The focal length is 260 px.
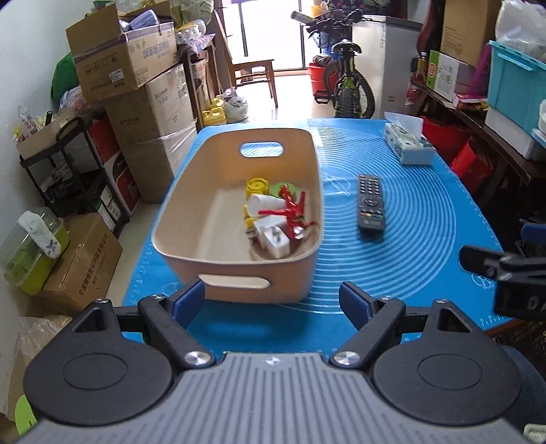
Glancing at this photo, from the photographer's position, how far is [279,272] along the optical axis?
0.258 metres

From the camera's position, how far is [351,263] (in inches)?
14.63

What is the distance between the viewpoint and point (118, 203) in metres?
1.093

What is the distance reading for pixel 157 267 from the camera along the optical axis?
393 mm

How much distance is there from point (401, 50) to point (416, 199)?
131.1 centimetres

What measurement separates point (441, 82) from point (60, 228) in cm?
175.8

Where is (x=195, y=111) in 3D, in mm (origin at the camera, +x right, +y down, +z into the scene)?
(-449, -639, 1313)

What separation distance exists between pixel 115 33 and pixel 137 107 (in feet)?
1.133

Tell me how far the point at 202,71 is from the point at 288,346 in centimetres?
173.3

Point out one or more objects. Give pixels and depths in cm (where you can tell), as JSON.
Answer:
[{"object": "tissue box", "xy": [407, 141], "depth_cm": 51.7}, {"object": "beige basket", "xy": [191, 191], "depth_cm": 39.3}, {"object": "black remote", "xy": [370, 203], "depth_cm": 42.7}, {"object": "blue mat", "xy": [426, 218], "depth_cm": 41.9}, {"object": "bicycle", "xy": [341, 75]}, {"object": "white charger plug", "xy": [274, 235], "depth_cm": 35.9}]

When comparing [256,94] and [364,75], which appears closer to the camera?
[364,75]

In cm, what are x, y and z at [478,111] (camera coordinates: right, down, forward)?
(88.6, -48.7, 75.6)

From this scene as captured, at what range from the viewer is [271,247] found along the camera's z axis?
1.174ft

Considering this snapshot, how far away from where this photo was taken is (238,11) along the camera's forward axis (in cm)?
223.3

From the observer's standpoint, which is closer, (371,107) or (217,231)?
(217,231)

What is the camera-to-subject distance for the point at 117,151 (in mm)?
1015

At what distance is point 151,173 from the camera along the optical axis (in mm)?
1105

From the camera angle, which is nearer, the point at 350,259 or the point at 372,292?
the point at 372,292
